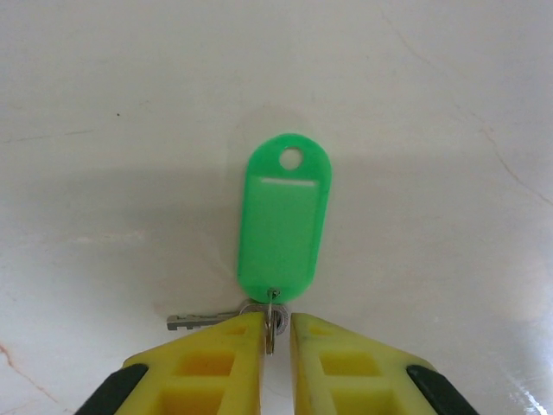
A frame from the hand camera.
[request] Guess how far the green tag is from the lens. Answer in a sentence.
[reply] That's 8.9 cm.
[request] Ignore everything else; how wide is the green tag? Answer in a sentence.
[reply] I'd estimate 2.2 cm.
